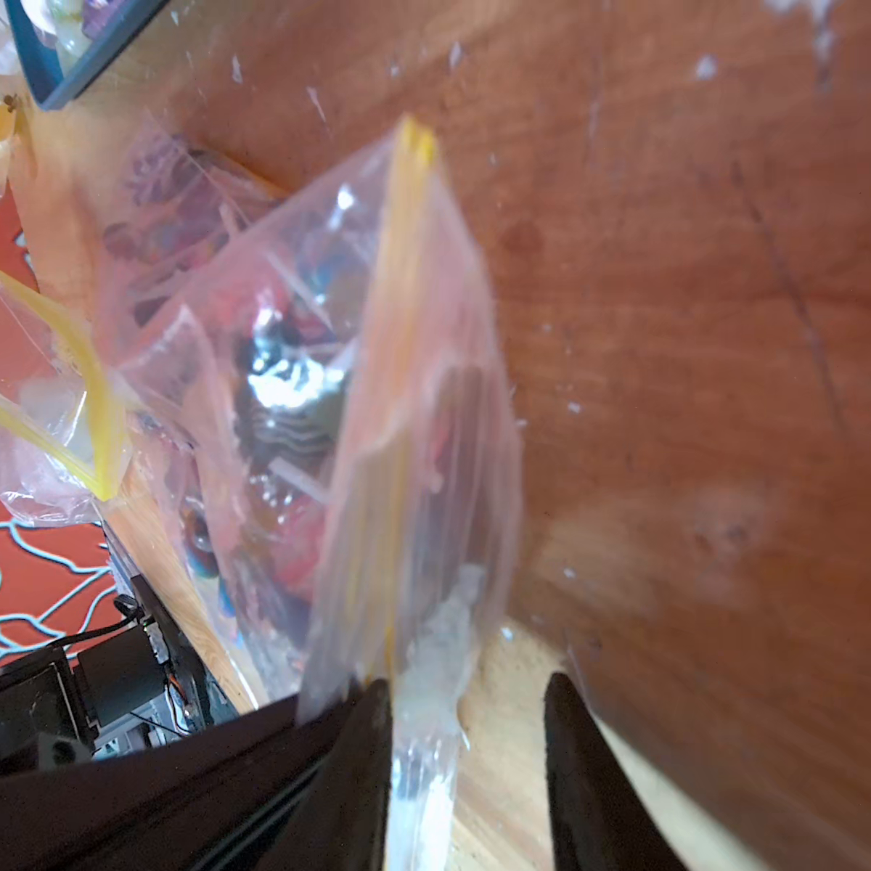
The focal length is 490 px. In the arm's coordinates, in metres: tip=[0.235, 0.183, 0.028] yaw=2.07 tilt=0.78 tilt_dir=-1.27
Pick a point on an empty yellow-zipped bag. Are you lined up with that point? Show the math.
Empty yellow-zipped bag: pixel (31, 376)
Where the gripper would land if lowered straight down: (530, 650)
Offset right in the picture ≈ -0.339 m
Offset up in the picture ≈ 0.008 m
Picture right, in the arm's axes = (cos(yaw), sin(yaw)) = (cos(2.07), sin(2.07)) = (-0.479, 0.878)
Picture up, in the arm's axes = (-sin(yaw), cos(yaw)) = (-0.878, -0.479)
Move = offset right × picture right + offset up × picture up = -0.339 × (-0.479, 0.878) + 0.008 × (-0.878, -0.479) = (0.155, -0.301) m
New position = tip + move = (0.235, 0.183) + (0.155, -0.301) = (0.390, -0.118) m
Length of the move = √(0.155² + (-0.301)²) = 0.339 m
Lined up (within 0.02 m)? 0.339 ≥ 0.02, so no
